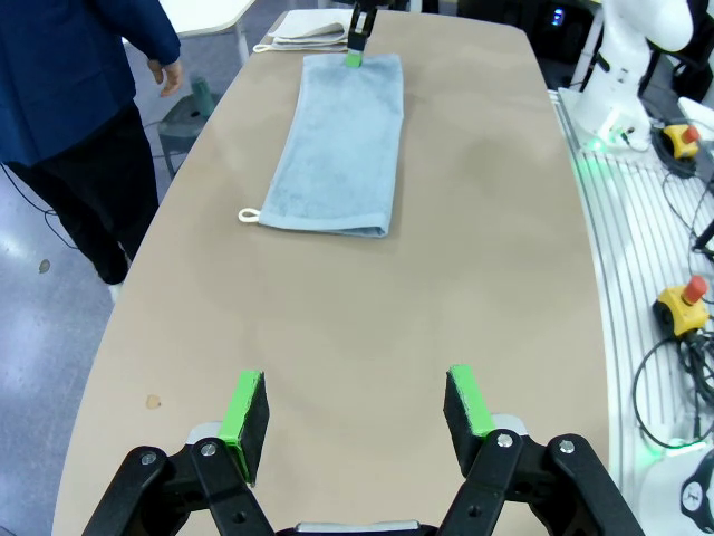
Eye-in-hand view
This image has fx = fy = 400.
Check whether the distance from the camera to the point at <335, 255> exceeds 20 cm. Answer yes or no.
Yes
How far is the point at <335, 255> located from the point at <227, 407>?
21.2 cm
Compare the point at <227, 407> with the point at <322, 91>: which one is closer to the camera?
The point at <227, 407>
